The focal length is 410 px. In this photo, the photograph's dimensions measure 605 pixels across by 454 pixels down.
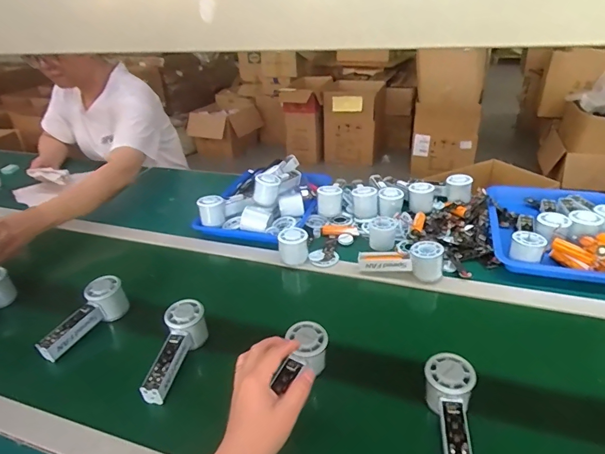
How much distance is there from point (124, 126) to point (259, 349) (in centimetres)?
78.7

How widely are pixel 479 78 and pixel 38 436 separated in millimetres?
2638

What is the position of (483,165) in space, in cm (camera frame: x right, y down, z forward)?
(88.3, -29.8, 201.0)

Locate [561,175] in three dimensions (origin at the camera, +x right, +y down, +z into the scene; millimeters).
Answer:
(1458, -289, 2324)

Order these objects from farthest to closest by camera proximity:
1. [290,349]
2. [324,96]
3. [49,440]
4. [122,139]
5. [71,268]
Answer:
[324,96]
[122,139]
[71,268]
[49,440]
[290,349]

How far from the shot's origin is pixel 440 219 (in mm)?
885

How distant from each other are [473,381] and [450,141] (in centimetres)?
239.3

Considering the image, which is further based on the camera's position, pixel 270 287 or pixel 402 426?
pixel 270 287

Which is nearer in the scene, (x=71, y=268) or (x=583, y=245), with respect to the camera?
(x=583, y=245)

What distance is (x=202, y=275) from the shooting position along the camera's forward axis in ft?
2.986

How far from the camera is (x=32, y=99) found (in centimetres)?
217.0

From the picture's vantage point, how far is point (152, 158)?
3.581 feet

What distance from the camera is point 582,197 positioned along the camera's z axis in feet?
2.909

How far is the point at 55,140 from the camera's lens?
1.196 metres

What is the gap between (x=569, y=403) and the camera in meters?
0.494

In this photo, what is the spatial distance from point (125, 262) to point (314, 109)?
2.120 m

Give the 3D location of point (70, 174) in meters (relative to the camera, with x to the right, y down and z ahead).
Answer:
(-0.628, -0.142, 1.117)

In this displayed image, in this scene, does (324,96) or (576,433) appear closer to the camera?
(576,433)

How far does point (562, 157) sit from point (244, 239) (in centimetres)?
219.1

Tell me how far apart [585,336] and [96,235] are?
0.952m

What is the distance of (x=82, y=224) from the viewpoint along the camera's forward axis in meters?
0.925

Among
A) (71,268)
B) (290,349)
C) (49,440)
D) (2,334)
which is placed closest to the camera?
(290,349)

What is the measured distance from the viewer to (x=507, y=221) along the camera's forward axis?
0.863 meters
